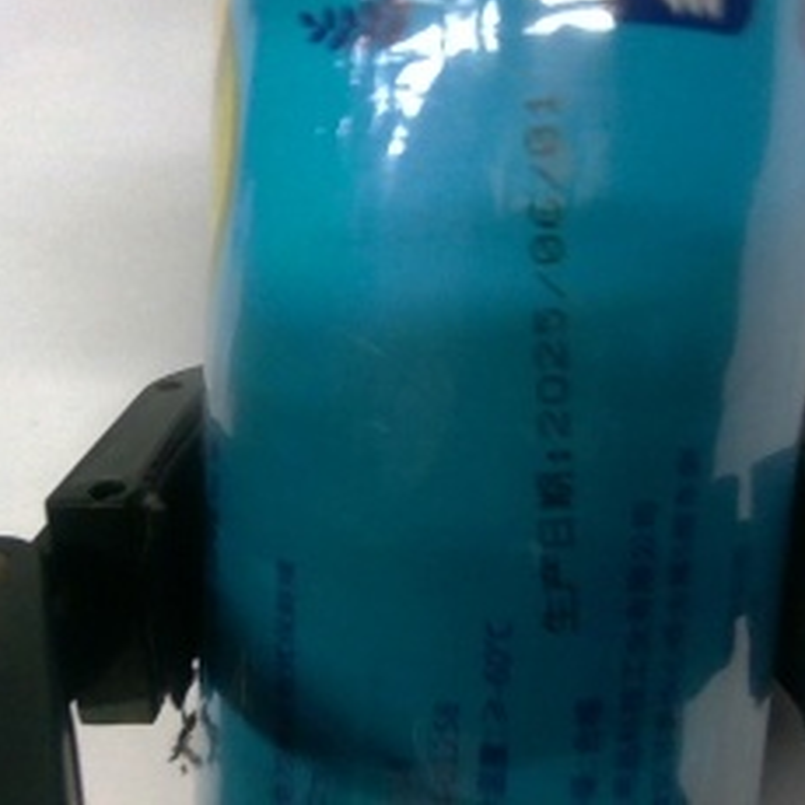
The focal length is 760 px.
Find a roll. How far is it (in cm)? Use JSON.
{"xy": [502, 316], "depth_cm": 5.6}
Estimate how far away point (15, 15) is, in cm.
12.8
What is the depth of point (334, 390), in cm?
6.0
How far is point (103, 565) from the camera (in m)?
0.069
